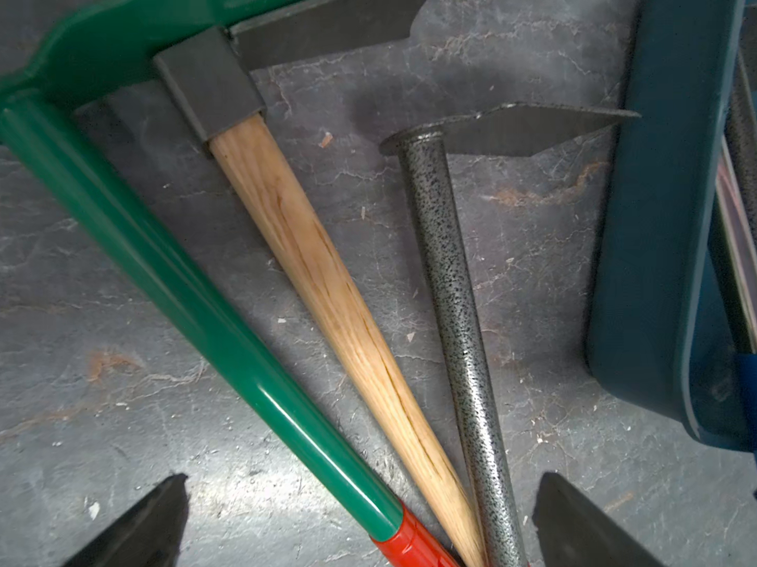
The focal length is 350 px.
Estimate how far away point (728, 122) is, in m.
0.255
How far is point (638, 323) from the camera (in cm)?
22.6
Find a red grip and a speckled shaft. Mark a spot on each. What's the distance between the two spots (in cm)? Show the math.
Red grip: pixel (424, 563), depth: about 18.7 cm
Speckled shaft: pixel (420, 150), depth: about 15.9 cm
Offset across the image: about 19.6 cm
Depth offset = 18.7 - 15.9 = 2.8 cm
Distance = sqrt(offset across the image^2 + depth offset^2) = sqrt(19.6^2 + 2.8^2) = 19.8 cm
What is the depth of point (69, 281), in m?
0.141
